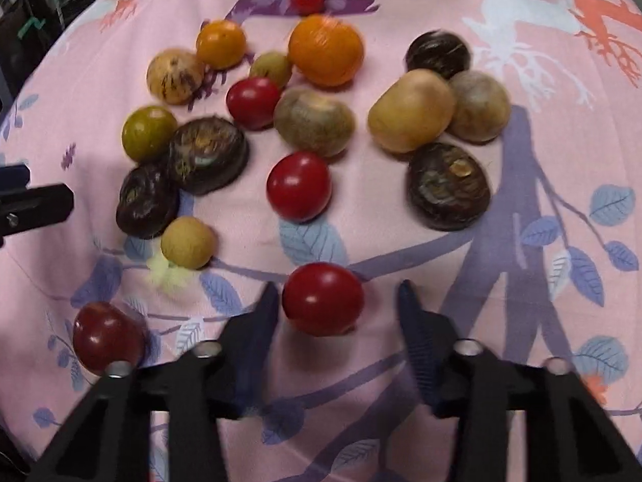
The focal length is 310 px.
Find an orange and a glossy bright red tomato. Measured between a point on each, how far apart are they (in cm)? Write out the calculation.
Orange: at (327, 50), depth ≈ 15.9 cm
Glossy bright red tomato: at (298, 183), depth ≈ 13.6 cm
Offset across the image ≈ 7.8 cm
Depth offset = 15.9 - 13.6 = 2.3 cm
Distance = sqrt(offset across the image^2 + depth offset^2) = sqrt(7.8^2 + 2.3^2) = 8.1 cm
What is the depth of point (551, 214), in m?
0.140
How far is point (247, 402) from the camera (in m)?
0.064
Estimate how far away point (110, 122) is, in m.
0.204
